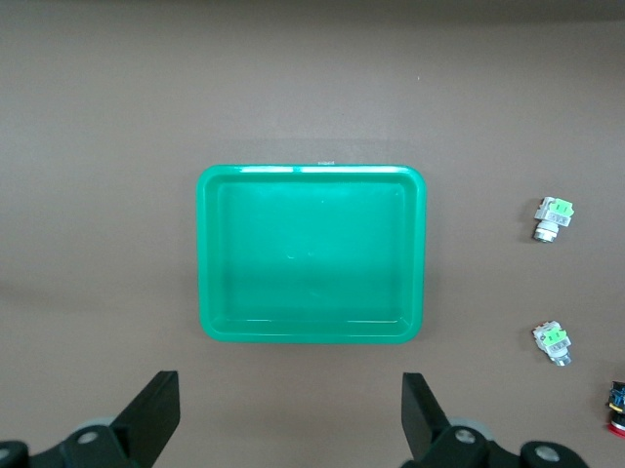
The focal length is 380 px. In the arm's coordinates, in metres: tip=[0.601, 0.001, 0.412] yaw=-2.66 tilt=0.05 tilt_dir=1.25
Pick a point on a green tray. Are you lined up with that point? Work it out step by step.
Green tray: at (311, 251)
Where the gripper would land: (318, 245)
Error right in the image ≈ -0.012 m
Error up in the image ≈ -0.008 m
Image right, in the arm's axes = (cos(yaw), sin(yaw)) = (cos(-2.66), sin(-2.66)) = (-0.886, -0.463)
Image up, in the arm's axes = (-sin(yaw), cos(yaw)) = (0.463, -0.886)
Move = error right × image right + error up × image up = -0.012 × (-0.886, -0.463) + (-0.008) × (0.463, -0.886) = (0.007, 0.013) m
Goal = tip + move = (0.601, 0.001) + (0.007, 0.013) = (0.608, 0.014) m
Length of the move = √(0.007² + 0.013²) = 0.015 m
Lined up (within 0.02 m)? 0.015 < 0.02, so yes
